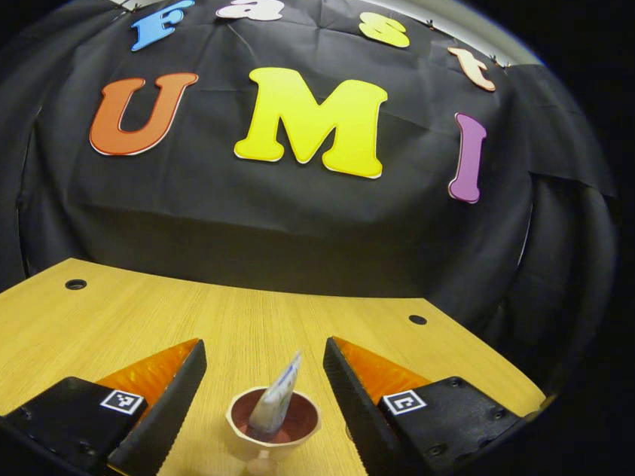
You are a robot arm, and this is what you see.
(1) Depth reading at the spot at x=138, y=251? Round it.
Solution: The spot at x=138, y=251 sits about 45 centimeters away.
(2) What's the camera's distance to the spot at x=338, y=367? Round it.
Solution: 12 centimeters or so.
(3) Looking at this photo, what's the depth of the spot at x=199, y=304? Round it.
Solution: The spot at x=199, y=304 sits about 39 centimeters away.
(4) Measured from the camera, is the spot at x=285, y=261 farther than the spot at x=223, y=339?
Solution: Yes.
(5) Give me the depth of the spot at x=195, y=93. Round it.
Solution: The spot at x=195, y=93 sits about 42 centimeters away.
